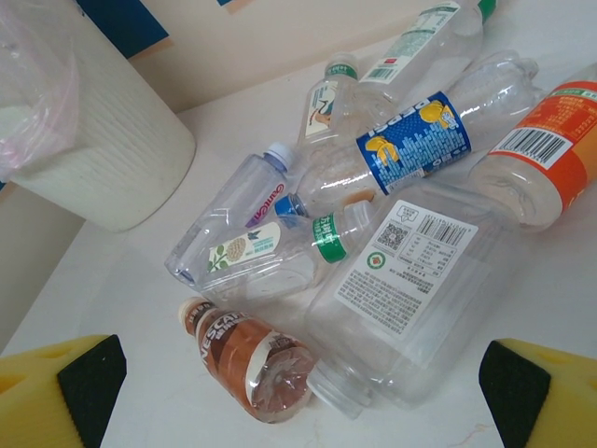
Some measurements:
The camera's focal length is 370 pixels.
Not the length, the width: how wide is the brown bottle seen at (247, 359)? 51 mm
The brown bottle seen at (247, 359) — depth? 242 mm
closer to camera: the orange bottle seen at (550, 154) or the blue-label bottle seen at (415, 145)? the orange bottle
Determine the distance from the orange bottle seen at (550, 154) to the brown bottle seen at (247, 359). 224 mm
